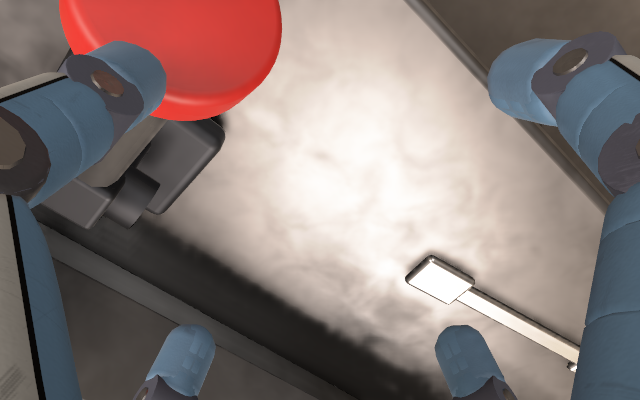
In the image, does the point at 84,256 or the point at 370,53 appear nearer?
the point at 370,53

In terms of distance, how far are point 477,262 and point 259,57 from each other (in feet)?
1.648

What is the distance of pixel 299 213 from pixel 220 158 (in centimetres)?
11.4

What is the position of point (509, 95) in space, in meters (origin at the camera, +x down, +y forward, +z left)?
(-0.024, 0.103, -0.043)

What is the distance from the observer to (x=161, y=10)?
0.130 metres

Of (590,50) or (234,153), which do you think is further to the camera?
(234,153)

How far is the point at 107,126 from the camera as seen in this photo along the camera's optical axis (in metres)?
0.084

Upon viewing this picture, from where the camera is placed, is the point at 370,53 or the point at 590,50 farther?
the point at 370,53

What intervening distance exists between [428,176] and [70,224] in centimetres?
44.1

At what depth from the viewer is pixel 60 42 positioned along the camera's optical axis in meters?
0.431

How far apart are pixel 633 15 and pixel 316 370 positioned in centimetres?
123.3

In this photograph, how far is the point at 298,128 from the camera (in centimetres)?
47.5

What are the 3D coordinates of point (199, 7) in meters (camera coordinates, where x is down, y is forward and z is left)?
(-0.058, 0.136, 0.036)

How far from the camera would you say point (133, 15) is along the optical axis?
12.6 cm

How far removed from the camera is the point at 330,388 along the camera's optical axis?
2.401 ft

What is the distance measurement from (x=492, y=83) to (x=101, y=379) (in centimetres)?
46.5

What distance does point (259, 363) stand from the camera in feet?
2.170

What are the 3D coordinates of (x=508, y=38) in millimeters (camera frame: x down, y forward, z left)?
(-447, 1245, -521)

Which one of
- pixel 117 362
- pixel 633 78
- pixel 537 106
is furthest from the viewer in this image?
pixel 117 362

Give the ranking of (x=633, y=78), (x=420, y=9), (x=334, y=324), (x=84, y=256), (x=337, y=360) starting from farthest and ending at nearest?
(x=337, y=360) > (x=334, y=324) > (x=84, y=256) > (x=420, y=9) > (x=633, y=78)

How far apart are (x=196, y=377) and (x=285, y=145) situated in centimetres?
35.7

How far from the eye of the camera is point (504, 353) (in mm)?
684

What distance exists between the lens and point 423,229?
549 mm
